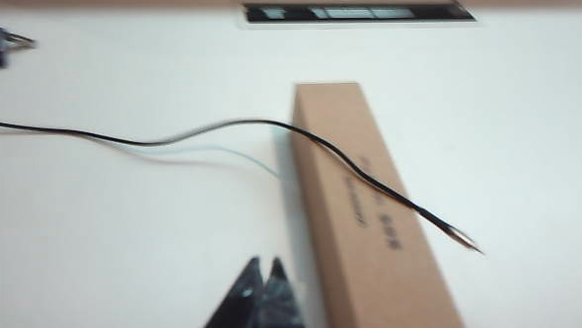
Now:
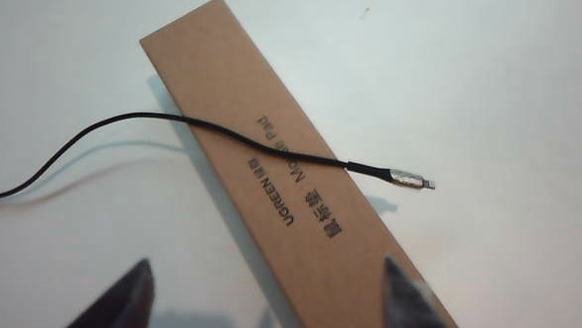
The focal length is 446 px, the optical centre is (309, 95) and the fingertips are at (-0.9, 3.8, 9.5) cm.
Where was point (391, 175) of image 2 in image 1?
[452, 228]
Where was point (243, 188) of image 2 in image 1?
[336, 192]
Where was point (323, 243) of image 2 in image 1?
[384, 250]
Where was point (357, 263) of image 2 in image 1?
[407, 273]
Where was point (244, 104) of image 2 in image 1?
[353, 144]
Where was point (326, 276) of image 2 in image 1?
[379, 271]
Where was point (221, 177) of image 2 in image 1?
[321, 180]
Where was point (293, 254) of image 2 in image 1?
[358, 246]
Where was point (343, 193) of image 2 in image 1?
[410, 226]
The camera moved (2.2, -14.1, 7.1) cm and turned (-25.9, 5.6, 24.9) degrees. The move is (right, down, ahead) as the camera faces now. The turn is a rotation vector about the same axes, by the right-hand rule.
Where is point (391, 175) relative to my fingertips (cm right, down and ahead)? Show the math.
In image 1: (452, 228)
Lens distortion: small
With the camera's turn undone = (452, 228) rotated by (25.9, -5.6, -24.9) degrees = (404, -34)
Shift in y = -34 - 175 = -209 px
Pixels from centre = -34 - 95 = -129 px
Depth = (focal length × move down - pixels from centre × move ahead) / shift = (446 × (-14.1) - (-129) × 7.1) / (-209) = (-6288.6 - (-915.9)) / (-209) = -5372.7 / (-209) = 25.7 cm
Right of the camera = (x - centre x) × depth / focal length = (391 - 309) × 25.7 / 446 = 4.7 cm
Down from the camera = (y - centre y) × depth / focal length = (175 - 95) × 25.7 / 446 = 4.6 cm
Offset = (right, down, depth) - fingertips = (4.7, 4.6, 25.7) - (-0.9, 3.8, 9.5) = (5.6, 0.8, 16.2) cm
Is that point where the fingertips would close? no
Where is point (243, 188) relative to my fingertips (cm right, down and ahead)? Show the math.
In image 1: (336, 192)
Lens distortion: small
With the camera's turn undone = (336, 192) rotated by (25.9, -5.6, -24.9) degrees = (287, -18)
Shift in y = -18 - 188 = -206 px
Pixels from centre = -18 - 95 = -113 px
Depth = (focal length × move down - pixels from centre × move ahead) / shift = (446 × (-14.1) - (-113) × 7.1) / (-206) = (-6288.6 - (-802.3)) / (-206) = -5486.3 / (-206) = 26.6 cm
Right of the camera = (x - centre x) × depth / focal length = (243 - 309) × 26.6 / 446 = -3.9 cm
Down from the camera = (y - centre y) × depth / focal length = (188 - 95) × 26.6 / 446 = 5.5 cm
Offset = (right, down, depth) - fingertips = (-3.9, 5.5, 26.6) - (-0.9, 3.8, 9.5) = (-3.0, 1.7, 17.1) cm
Is that point where the fingertips would close? no
